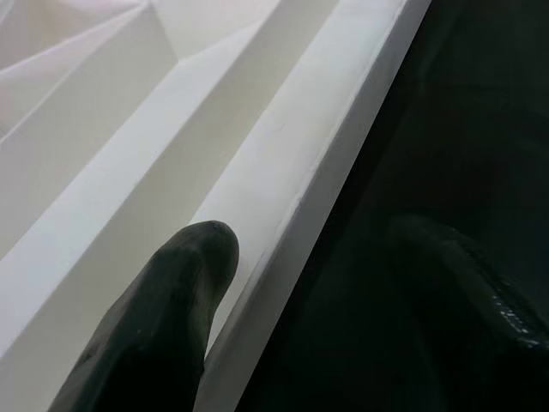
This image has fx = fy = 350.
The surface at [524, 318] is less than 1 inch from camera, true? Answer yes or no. no
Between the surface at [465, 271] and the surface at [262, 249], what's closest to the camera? the surface at [465, 271]
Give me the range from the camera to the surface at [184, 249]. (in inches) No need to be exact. approx. 3 inches
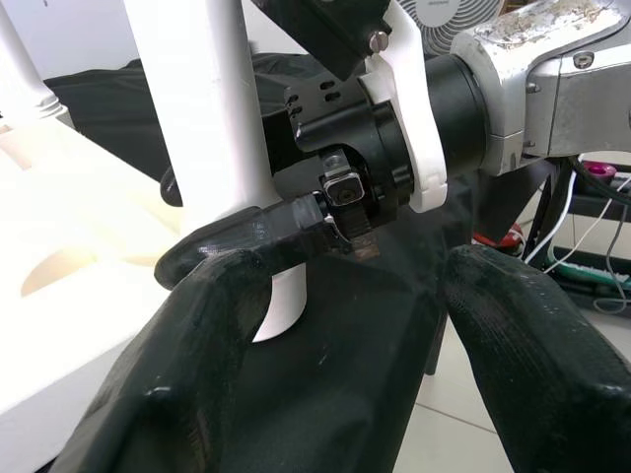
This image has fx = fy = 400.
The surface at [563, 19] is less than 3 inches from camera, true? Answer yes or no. no
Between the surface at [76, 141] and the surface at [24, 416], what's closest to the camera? the surface at [24, 416]
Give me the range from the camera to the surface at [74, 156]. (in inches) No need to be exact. approx. 11 inches
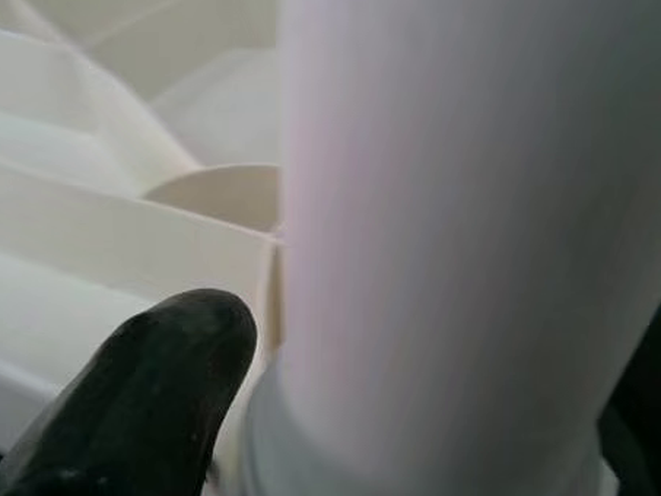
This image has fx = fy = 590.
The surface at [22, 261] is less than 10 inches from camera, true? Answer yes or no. yes
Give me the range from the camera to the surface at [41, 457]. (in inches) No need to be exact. approx. 2 inches
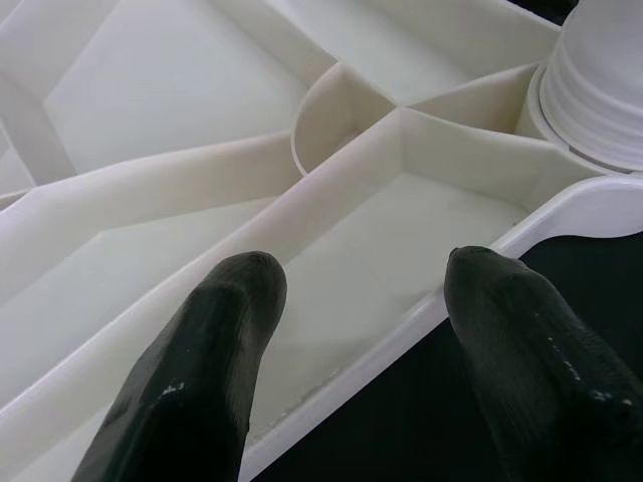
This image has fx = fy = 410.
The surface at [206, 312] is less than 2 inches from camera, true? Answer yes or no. no
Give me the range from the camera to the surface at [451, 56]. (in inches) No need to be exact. approx. 6 inches
